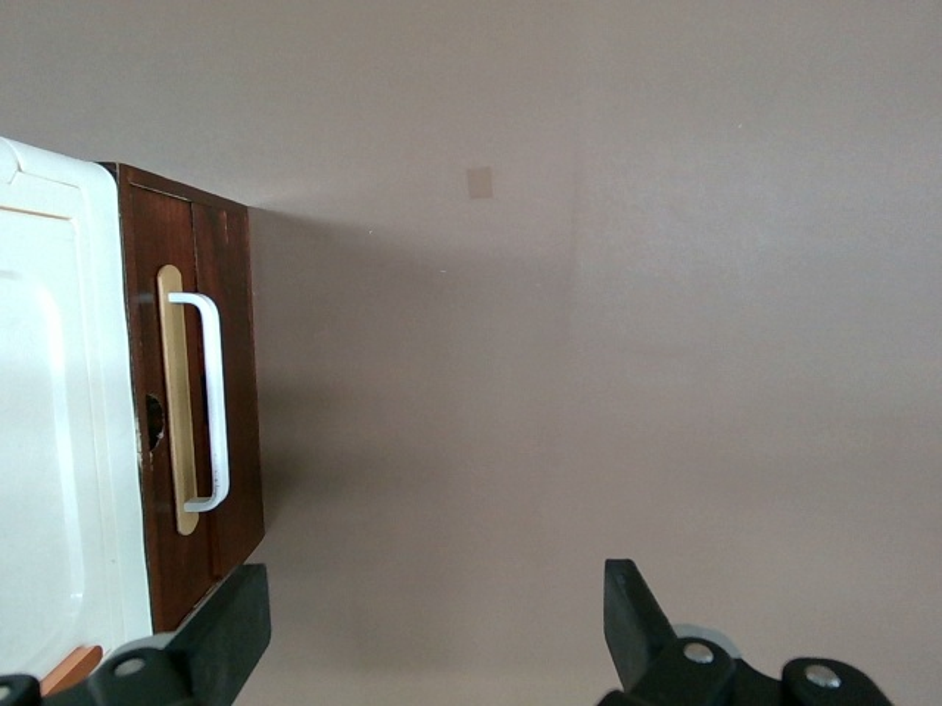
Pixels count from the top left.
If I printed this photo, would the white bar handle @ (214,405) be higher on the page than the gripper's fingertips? yes
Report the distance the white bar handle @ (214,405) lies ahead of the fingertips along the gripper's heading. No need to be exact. 27 cm
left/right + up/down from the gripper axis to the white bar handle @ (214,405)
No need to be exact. 19 cm to the left, 3 cm down
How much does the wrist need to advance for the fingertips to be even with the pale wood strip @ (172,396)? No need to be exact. 26 cm
